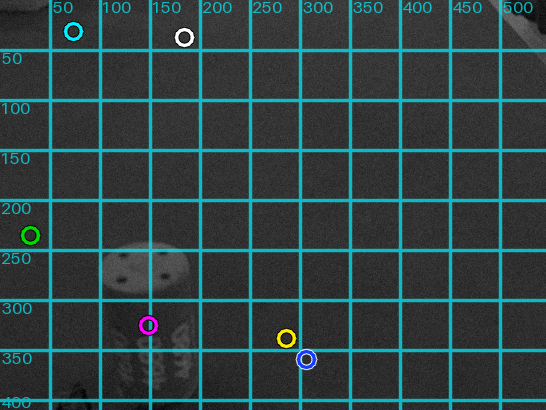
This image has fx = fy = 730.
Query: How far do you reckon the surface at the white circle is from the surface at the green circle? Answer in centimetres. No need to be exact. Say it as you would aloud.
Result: fifty-nine centimetres
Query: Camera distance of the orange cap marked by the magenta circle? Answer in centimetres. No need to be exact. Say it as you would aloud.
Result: thirty-six centimetres
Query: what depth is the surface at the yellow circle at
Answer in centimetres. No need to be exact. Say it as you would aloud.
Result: forty-five centimetres
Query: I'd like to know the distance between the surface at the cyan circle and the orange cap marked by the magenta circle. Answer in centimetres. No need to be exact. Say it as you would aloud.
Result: eighty-two centimetres
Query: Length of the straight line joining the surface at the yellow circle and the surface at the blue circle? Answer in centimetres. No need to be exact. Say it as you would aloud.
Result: two centimetres
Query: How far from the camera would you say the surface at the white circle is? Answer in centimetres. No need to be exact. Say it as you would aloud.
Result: one hundred eight centimetres
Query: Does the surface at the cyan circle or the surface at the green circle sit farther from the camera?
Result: the surface at the cyan circle
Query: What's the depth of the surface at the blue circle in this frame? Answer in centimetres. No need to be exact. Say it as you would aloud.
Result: forty-three centimetres
